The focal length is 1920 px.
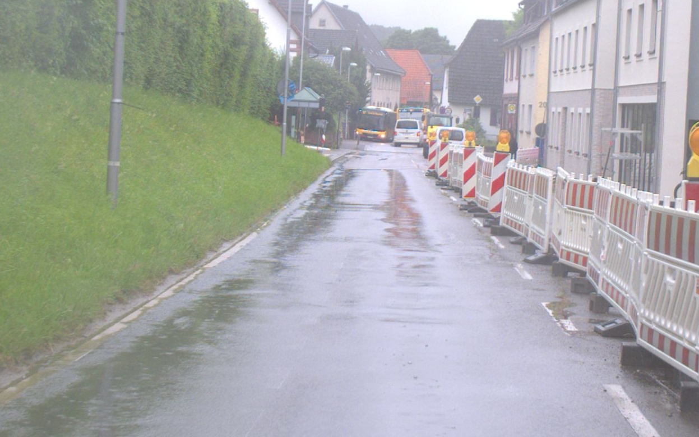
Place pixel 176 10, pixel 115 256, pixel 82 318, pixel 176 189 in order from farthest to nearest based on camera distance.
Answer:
1. pixel 176 10
2. pixel 176 189
3. pixel 115 256
4. pixel 82 318

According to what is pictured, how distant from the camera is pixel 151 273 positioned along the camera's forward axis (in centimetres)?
1746

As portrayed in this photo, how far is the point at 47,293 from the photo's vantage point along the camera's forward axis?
45.6ft

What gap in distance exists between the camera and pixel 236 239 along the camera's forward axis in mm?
24775

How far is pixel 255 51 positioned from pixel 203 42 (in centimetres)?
1704

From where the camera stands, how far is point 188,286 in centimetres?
1973

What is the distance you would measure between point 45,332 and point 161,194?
11.6 m

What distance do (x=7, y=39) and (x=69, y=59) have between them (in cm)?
635

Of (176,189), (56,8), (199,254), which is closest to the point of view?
(199,254)

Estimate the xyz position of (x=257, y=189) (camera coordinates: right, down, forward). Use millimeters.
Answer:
(-1673, -521, 34741)

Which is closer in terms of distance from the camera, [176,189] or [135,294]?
[135,294]

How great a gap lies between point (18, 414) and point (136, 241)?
26.3 feet

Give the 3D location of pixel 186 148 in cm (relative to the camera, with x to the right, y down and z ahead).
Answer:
(-276, -118, 3256)

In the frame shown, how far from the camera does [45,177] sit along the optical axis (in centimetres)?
1866

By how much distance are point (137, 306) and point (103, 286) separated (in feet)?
2.83

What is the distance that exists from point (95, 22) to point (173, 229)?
16.8 m

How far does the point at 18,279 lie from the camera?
1390cm

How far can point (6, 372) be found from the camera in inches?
447

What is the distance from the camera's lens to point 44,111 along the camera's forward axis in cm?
2315

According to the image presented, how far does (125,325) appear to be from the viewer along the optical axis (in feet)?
51.6

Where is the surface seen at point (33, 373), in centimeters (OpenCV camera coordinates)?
(-196, 95, 1189)

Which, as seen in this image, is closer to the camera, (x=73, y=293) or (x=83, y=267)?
(x=73, y=293)

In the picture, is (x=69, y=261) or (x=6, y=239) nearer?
(x=6, y=239)
